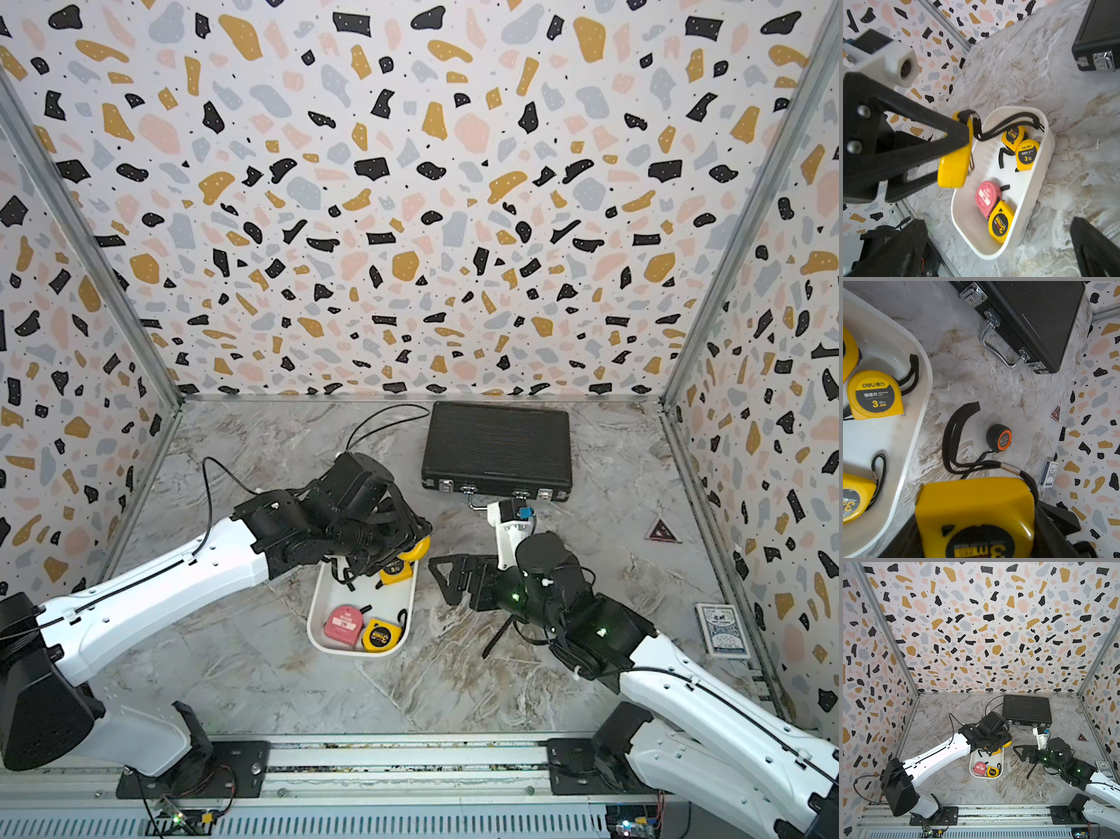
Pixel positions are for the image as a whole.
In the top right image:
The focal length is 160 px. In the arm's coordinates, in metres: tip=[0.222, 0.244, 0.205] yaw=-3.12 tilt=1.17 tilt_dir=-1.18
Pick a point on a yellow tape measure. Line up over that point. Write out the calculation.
Yellow tape measure: pixel (952, 172)
Where the gripper would land: (1086, 237)
Gap right in the image ≈ -0.029 m
Gap up in the image ≈ 0.033 m
Image right, in the arm's axes = (cos(yaw), sin(yaw)) = (cos(-3.12), sin(-3.12)) = (-1.000, -0.022)
Image up, in the arm's axes = (-sin(yaw), cos(yaw)) = (0.022, -1.000)
Move = gap right · image right + gap up · image up = -0.029 · (-1.000, -0.022) + 0.033 · (0.022, -1.000) = (0.030, -0.032) m
New position = tip + move = (0.222, 0.244) + (0.030, -0.032) = (0.252, 0.212) m
Distance to move = √(0.030² + (-0.032)²) = 0.044 m
Lined up before moving (within 0.02 m)? 0.044 ≥ 0.02, so no
